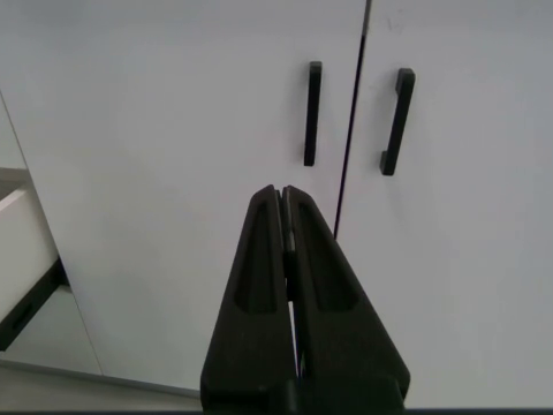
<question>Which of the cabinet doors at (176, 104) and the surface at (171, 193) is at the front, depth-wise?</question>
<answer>cabinet doors at (176, 104)</answer>
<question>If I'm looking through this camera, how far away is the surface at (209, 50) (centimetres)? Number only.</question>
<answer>38.1</answer>
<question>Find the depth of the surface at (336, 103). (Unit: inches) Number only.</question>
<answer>16.0</answer>
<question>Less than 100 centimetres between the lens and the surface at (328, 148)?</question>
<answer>Yes.</answer>
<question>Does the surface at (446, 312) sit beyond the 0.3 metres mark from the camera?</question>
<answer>Yes.</answer>
